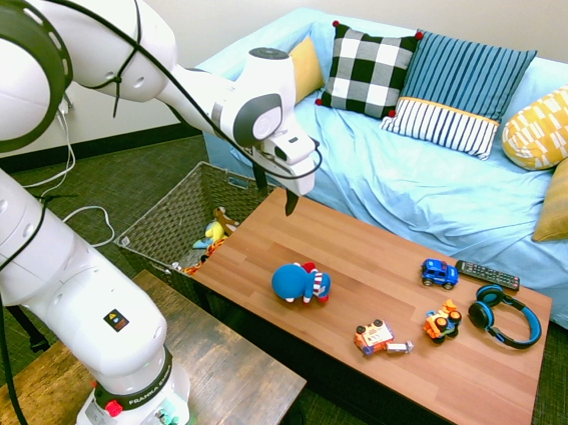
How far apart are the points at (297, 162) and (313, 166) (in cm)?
4.4
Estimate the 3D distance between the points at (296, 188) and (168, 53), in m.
0.403
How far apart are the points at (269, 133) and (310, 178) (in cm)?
14.5
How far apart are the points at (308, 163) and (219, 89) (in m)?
0.210
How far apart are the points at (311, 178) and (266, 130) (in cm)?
15.9
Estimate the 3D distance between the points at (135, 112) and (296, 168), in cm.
34.8
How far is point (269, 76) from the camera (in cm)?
63.2
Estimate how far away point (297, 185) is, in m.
0.777
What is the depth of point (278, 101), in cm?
64.7
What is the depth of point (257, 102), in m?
0.619
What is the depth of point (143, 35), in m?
0.408
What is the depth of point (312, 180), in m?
0.776
